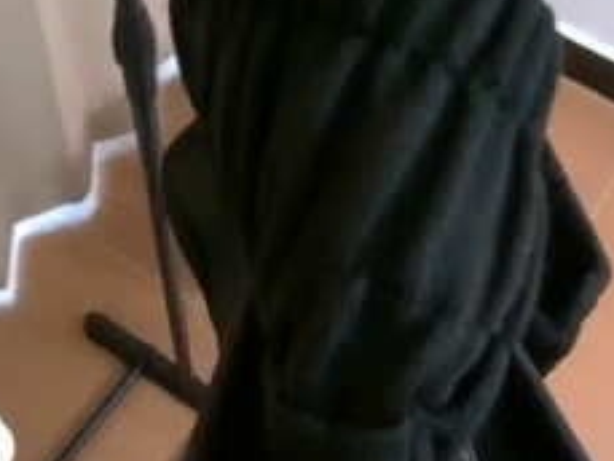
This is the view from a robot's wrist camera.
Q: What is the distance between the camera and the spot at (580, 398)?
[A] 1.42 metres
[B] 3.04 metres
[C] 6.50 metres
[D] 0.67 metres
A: [A] 1.42 metres
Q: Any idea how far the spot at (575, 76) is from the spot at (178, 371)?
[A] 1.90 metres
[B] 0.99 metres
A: [B] 0.99 metres
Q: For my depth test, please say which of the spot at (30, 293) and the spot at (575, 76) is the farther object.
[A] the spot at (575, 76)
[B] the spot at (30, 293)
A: [A] the spot at (575, 76)
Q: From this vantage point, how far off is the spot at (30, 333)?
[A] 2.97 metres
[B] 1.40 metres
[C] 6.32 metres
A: [B] 1.40 metres
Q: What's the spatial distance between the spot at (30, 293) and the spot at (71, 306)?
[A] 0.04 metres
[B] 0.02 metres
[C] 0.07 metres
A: [C] 0.07 metres
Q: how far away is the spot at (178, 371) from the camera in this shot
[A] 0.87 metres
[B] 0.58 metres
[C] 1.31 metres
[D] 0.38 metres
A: [C] 1.31 metres
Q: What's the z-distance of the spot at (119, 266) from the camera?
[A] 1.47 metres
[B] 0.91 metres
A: [A] 1.47 metres
